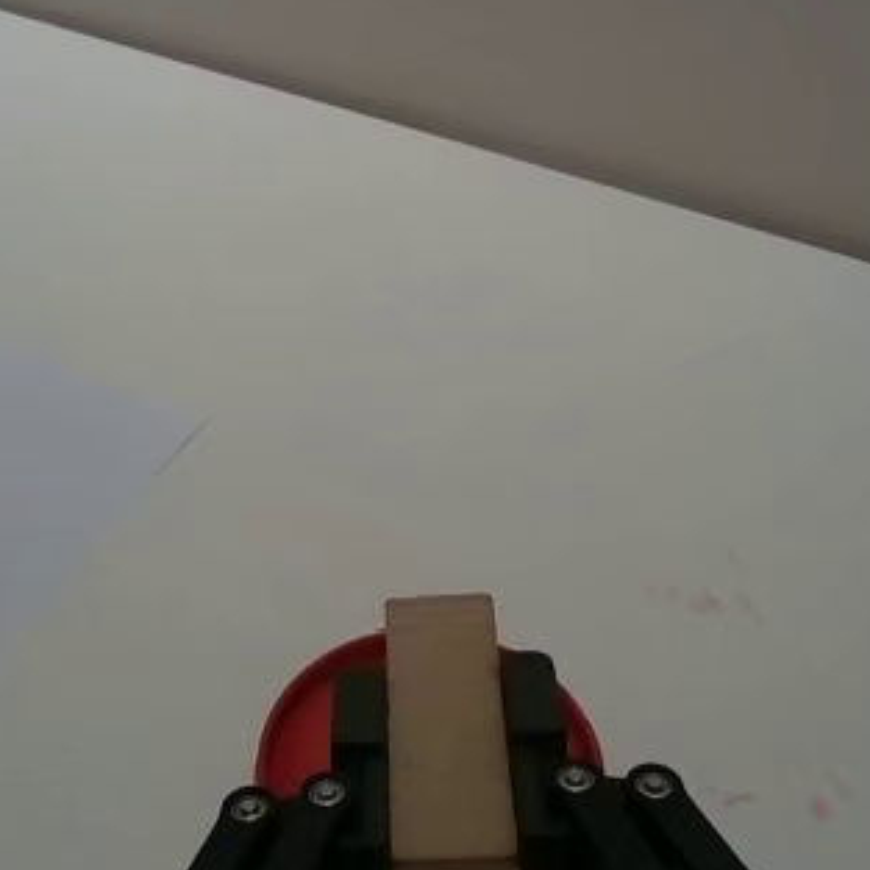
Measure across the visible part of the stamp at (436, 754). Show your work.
Actual size ≈ 1.6 cm
Opposite edges: (389, 757), (506, 752)
Size in the image = √((506 − 389)² + (757 − 752)²) = 117 px
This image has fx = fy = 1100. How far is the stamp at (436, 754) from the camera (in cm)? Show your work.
Depth = focal length × actual size ÷ size in the image = 1100 × 1.6 ÷ 117 = 15.0 cm
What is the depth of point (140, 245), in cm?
33.9
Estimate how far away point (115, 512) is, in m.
0.257
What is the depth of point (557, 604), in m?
0.249
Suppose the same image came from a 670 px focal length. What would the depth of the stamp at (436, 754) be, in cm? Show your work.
Depth = focal length × actual size ÷ size in the image = 670 × 1.6 ÷ 117 = 9.2 cm
